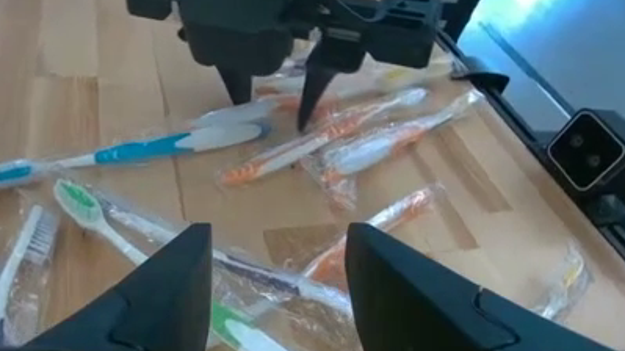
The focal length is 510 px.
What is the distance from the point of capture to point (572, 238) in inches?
13.99

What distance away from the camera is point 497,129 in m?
0.427

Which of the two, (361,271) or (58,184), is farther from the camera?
(58,184)

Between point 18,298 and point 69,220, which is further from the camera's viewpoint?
point 69,220

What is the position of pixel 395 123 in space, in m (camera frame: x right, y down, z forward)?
(0.061, -0.040, 0.396)

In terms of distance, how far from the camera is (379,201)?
33.2 cm

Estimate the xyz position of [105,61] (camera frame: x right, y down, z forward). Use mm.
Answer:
(-155, -85, 360)

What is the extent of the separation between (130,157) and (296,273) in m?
0.122

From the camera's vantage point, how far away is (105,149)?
0.293 meters

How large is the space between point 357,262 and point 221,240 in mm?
187

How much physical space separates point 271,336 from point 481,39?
2.520 metres

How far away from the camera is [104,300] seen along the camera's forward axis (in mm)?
67

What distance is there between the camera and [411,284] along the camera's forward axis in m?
0.080

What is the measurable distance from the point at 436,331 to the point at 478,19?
2845mm

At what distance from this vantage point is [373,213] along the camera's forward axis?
1.057ft

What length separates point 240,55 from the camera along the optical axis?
9.75 inches

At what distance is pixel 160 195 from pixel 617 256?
0.292 meters

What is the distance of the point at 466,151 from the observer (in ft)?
1.295

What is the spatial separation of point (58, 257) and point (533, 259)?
27.6 centimetres

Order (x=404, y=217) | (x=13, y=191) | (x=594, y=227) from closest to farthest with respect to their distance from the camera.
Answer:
(x=13, y=191) → (x=404, y=217) → (x=594, y=227)

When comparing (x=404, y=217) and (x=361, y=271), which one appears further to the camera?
(x=404, y=217)

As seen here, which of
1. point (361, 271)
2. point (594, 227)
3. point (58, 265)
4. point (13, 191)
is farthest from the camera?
point (594, 227)

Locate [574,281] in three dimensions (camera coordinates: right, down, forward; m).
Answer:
(0.152, 0.062, 0.324)
